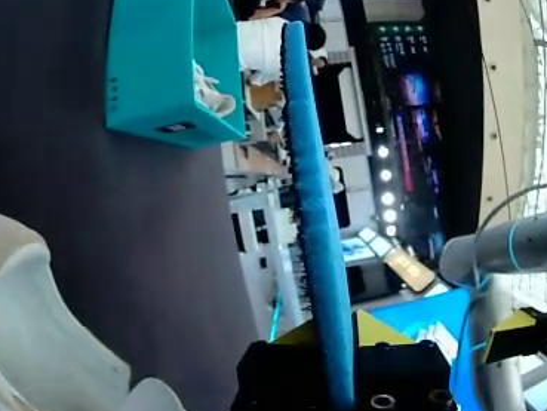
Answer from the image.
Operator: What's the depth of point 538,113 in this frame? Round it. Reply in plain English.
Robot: Roughly 4.2 metres.
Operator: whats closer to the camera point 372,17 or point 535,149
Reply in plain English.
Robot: It's point 535,149.
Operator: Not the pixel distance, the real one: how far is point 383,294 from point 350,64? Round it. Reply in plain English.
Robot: Looks like 4.9 metres.
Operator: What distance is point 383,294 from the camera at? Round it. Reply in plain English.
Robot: Approximately 6.0 metres.
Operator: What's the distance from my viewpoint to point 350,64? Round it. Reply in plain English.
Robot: 6.0 metres from the camera.
